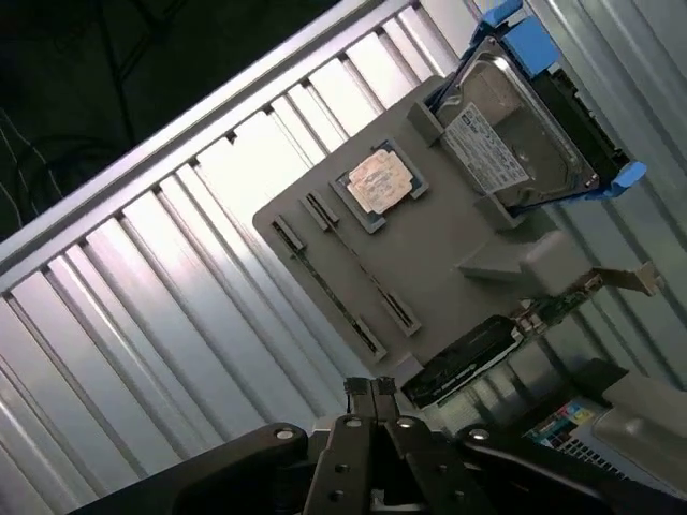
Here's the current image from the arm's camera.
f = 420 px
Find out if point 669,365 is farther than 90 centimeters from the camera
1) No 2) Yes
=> 1
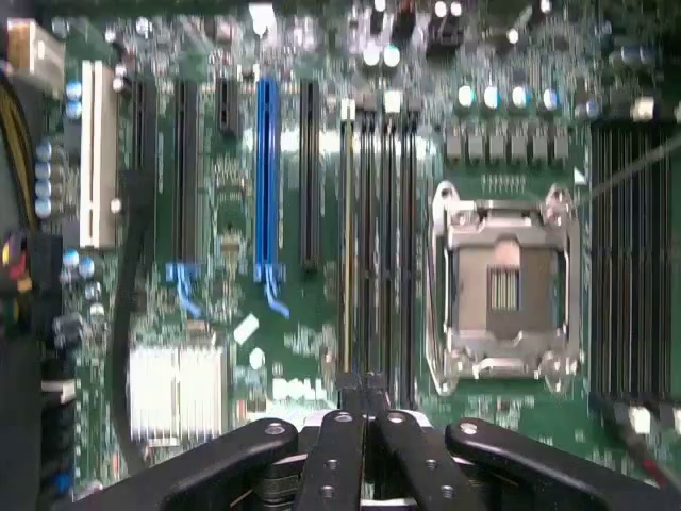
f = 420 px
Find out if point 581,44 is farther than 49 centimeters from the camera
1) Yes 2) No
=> 2
